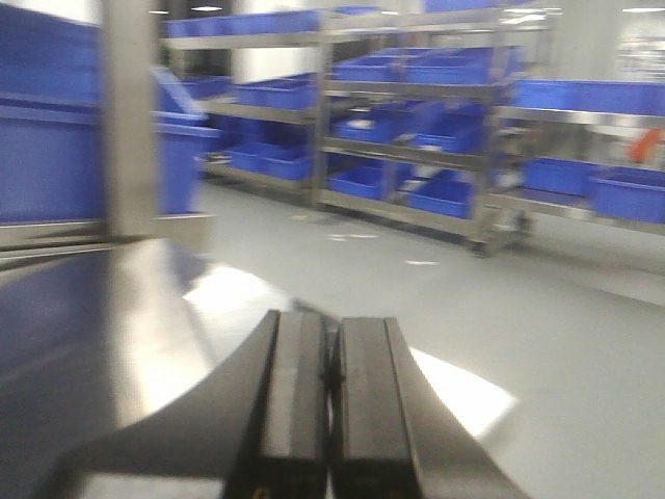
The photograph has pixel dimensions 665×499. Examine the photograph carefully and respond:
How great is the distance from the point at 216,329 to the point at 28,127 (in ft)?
1.317

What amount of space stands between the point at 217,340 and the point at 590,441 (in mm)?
1396

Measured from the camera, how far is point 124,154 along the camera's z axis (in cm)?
67.8

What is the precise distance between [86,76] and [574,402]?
1.604 meters

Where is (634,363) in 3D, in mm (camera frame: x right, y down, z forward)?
(1107, 483, 1824)

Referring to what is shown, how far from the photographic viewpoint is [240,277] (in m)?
0.616

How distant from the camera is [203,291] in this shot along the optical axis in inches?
22.13

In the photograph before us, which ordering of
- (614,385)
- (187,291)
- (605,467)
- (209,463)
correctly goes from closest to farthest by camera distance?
1. (209,463)
2. (187,291)
3. (605,467)
4. (614,385)

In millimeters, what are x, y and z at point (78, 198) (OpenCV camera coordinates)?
(-340, -40, 726)

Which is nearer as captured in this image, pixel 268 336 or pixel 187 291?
pixel 268 336

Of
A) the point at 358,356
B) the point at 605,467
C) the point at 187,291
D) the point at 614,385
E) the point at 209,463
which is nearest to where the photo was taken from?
the point at 209,463

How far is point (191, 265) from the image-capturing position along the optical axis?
63.5 cm

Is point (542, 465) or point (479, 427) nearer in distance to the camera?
point (479, 427)

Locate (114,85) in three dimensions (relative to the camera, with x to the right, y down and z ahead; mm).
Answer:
(-258, -177, 648)

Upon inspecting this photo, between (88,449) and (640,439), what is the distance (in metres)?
1.803

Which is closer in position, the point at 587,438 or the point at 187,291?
the point at 187,291

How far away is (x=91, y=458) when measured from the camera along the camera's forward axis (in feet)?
0.197

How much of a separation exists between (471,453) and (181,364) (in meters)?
0.382

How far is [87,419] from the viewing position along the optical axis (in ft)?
1.136

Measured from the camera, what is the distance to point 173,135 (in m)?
0.789

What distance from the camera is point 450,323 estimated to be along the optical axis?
2052 millimetres

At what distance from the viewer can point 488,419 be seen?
426 millimetres

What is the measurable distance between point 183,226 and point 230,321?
372 mm
